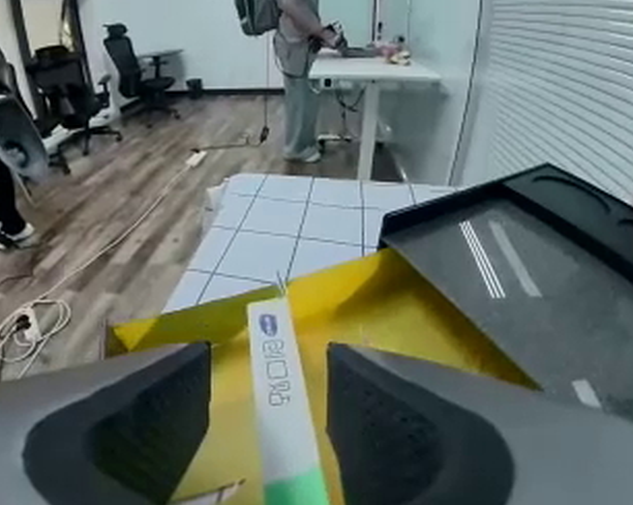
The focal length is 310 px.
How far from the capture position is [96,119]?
2.589 metres

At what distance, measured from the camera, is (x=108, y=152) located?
236.1cm

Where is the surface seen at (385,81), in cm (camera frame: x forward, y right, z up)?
(125.7, 32.8, 74.3)

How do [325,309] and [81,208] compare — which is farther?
[81,208]

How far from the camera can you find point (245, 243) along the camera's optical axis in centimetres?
31.7

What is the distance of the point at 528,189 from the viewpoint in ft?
0.899

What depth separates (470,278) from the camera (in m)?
0.207

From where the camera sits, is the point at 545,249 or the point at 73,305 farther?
the point at 73,305

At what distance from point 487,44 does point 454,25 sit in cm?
30.3

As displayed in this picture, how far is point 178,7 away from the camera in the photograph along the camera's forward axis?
2928mm

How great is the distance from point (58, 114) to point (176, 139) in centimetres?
112.6

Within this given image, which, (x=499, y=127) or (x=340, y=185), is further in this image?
(x=499, y=127)

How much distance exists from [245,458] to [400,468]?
0.397 feet

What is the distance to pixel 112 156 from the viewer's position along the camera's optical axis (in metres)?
2.303

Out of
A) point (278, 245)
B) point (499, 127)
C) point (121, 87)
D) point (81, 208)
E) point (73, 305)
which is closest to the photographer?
point (278, 245)

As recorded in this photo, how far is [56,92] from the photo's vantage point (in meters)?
1.867

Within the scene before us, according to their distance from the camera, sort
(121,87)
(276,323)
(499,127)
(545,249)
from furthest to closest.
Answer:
(121,87)
(499,127)
(545,249)
(276,323)

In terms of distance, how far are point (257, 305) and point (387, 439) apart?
91 mm

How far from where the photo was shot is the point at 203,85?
361.9 cm

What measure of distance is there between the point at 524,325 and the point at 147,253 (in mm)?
1561

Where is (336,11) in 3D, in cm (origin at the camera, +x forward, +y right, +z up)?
(298.9, 31.7, 276.3)

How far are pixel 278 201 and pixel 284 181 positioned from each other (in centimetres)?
5.6

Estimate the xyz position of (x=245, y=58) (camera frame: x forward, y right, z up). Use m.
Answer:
(3.389, -0.858, 2.436)
